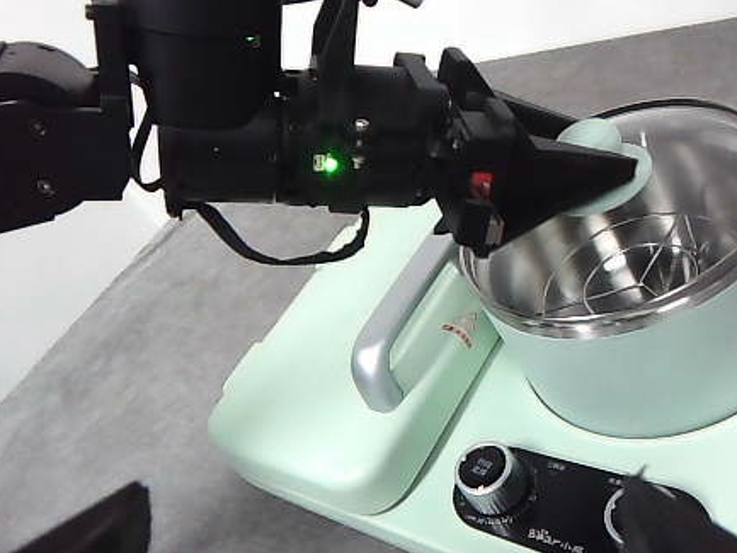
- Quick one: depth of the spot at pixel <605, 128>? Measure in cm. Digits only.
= 34.5
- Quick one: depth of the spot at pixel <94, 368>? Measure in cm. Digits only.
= 83.5
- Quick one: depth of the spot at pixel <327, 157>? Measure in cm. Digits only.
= 30.8
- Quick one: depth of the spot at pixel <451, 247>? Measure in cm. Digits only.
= 45.5
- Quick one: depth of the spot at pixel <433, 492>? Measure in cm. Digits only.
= 41.6
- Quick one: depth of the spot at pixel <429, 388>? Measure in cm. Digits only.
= 43.5
